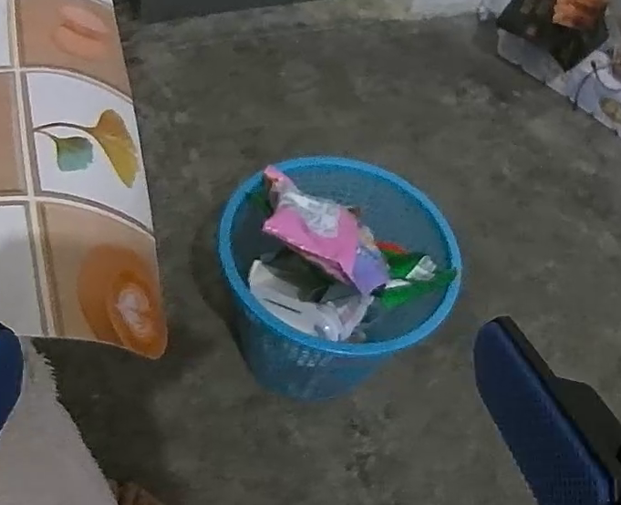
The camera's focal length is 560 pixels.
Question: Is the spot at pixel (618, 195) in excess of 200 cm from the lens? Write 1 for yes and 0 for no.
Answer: 0

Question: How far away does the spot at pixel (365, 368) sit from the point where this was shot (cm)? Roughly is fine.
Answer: About 60 cm.

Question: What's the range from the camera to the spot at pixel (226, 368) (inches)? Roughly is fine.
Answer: Close to 27 in.

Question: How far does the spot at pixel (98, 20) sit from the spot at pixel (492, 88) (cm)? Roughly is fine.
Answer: Around 104 cm.

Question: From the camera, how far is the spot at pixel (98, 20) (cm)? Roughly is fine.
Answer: Somewhere near 33 cm.

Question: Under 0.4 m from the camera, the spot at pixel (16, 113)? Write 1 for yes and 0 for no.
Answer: 1

